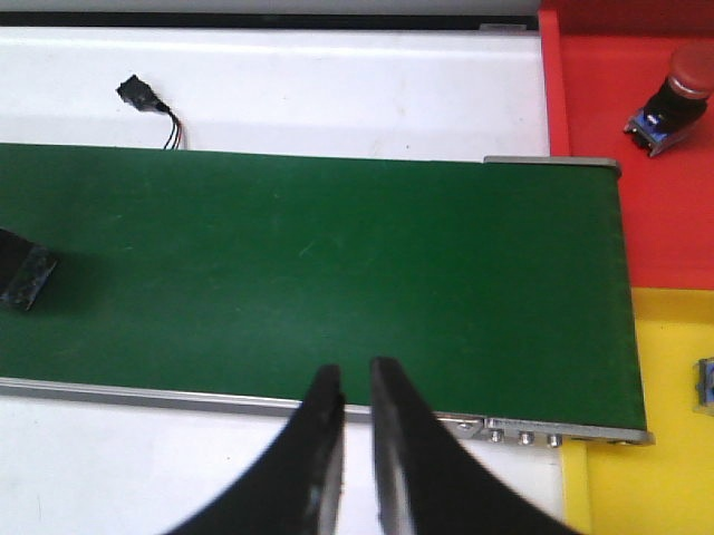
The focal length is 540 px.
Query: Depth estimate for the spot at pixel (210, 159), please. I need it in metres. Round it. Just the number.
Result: 0.34
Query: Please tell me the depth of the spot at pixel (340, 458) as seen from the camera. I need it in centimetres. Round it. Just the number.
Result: 11
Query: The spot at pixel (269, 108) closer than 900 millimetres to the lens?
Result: Yes.
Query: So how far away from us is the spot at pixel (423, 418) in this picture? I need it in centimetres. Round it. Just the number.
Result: 9
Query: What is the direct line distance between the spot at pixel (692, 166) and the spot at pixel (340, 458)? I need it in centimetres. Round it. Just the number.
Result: 38
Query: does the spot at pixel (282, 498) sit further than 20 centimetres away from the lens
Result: No.
